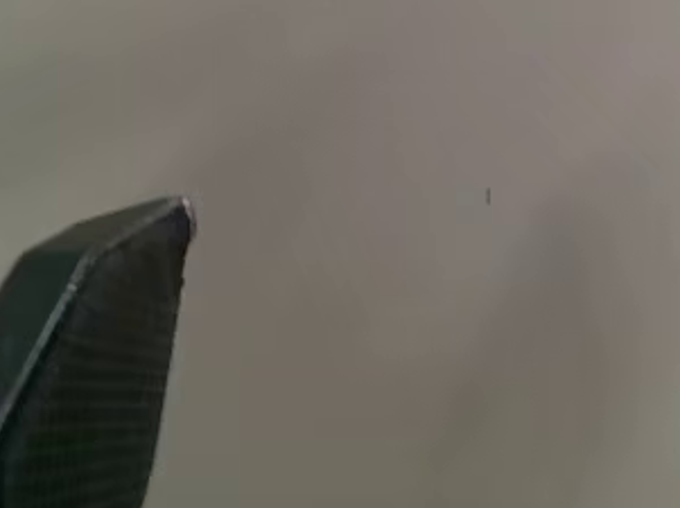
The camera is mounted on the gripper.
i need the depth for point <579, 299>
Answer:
13.9 cm
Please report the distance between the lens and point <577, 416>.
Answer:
12.9 cm
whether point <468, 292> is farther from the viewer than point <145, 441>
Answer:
yes
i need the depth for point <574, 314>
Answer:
13.7 cm
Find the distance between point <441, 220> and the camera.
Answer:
14.2 cm
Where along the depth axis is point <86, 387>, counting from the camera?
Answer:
7.3 cm
